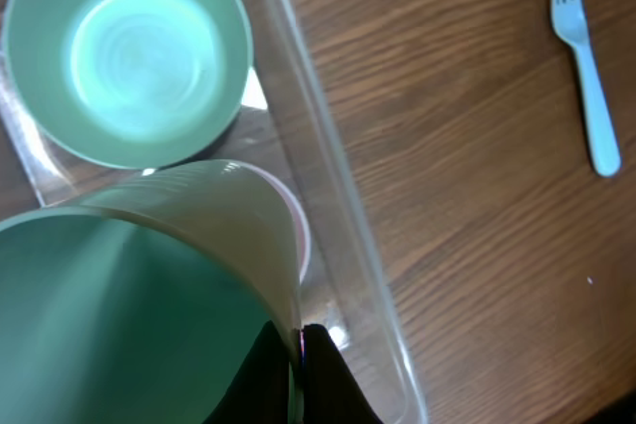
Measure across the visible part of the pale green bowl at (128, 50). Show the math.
True span ≈ 11.9 cm
Opposite edges: (6, 54), (251, 54)
Span in the image = 251 − 6 = 245 px
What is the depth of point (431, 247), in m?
0.33
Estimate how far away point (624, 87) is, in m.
0.34
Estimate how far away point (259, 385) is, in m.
0.07
